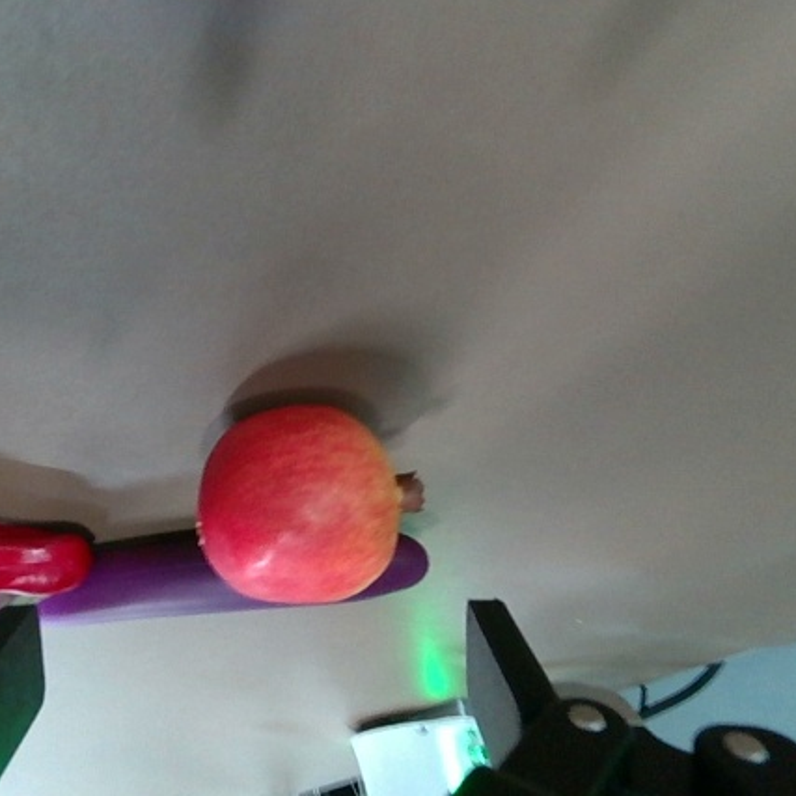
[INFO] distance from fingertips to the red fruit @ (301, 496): 87 mm
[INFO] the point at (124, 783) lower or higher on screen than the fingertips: lower
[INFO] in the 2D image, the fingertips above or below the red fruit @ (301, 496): below
